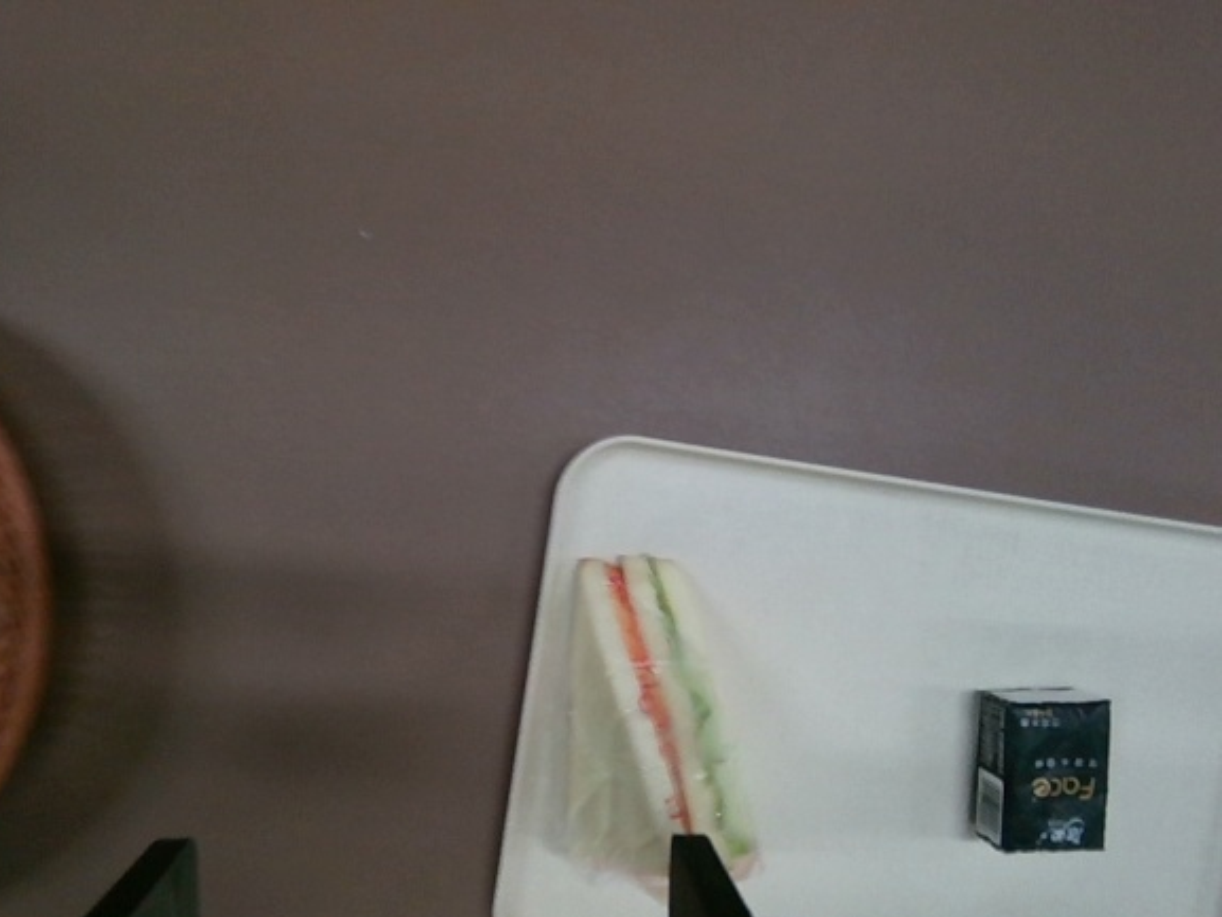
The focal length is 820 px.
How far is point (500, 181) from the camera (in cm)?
38.8
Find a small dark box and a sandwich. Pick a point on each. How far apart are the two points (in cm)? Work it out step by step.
Small dark box: at (1040, 767), depth: about 37.8 cm
Sandwich: at (655, 716), depth: about 34.0 cm
Gap in the image plane: about 18.7 cm
Depth gap = 37.8 - 34.0 = 3.8 cm
Straight-line distance = sqrt(gap in the image plane^2 + depth gap^2) = sqrt(18.7^2 + 3.8^2) = 19.1 cm
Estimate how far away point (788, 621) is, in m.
0.398
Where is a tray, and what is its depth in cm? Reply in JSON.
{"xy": [884, 572], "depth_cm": 39.9}
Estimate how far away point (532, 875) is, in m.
0.397
